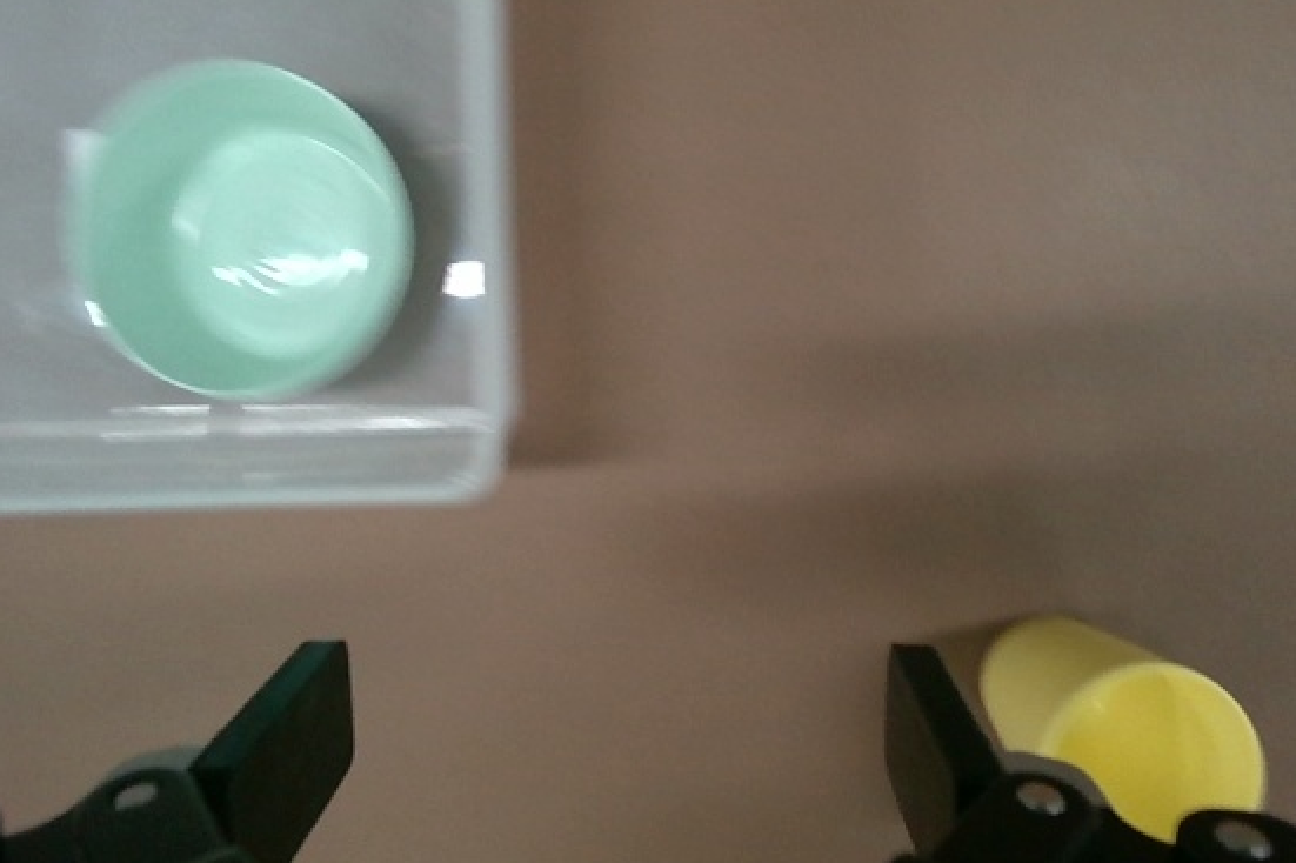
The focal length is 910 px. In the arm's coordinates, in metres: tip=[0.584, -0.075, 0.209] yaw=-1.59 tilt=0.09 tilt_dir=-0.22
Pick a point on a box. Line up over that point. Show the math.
Box: at (481, 250)
Spot straight below the gripper: (642, 504)
Offset right in the picture ~ -0.064 m
Offset up in the picture ~ 0.107 m
Picture right, in the arm's axes = (cos(yaw), sin(yaw)) = (cos(-1.59), sin(-1.59)) = (-0.019, -1.000)
Picture up, in the arm's axes = (-sin(yaw), cos(yaw)) = (1.000, -0.019)
Move = offset right * picture right + offset up * picture up = -0.064 * (-0.019, -1.000) + 0.107 * (1.000, -0.019) = (0.108, 0.062) m
New position = tip + move = (0.584, -0.075) + (0.108, 0.062) = (0.692, -0.013) m
Distance to move = sqrt(0.108**2 + 0.062**2) = 0.125 m
Already lined up (within 0.02 m)? 0.125 >= 0.02, so no
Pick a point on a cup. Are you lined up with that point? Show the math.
Cup: at (1125, 732)
Spot straight below the gripper: (642, 504)
Offset right in the picture ~ 0.188 m
Offset up in the picture ~ -0.087 m
Picture right, in the arm's axes = (cos(yaw), sin(yaw)) = (cos(-1.59), sin(-1.59)) = (-0.019, -1.000)
Picture up, in the arm's axes = (-sin(yaw), cos(yaw)) = (1.000, -0.019)
Move = offset right * picture right + offset up * picture up = 0.188 * (-0.019, -1.000) + (-0.087) * (1.000, -0.019) = (-0.091, -0.186) m
New position = tip + move = (0.584, -0.075) + (-0.091, -0.186) = (0.493, -0.261) m
Distance to move = sqrt((-0.091)**2 + (-0.186)**2) = 0.207 m
Lined up (within 0.02 m)? 0.207 >= 0.02, so no
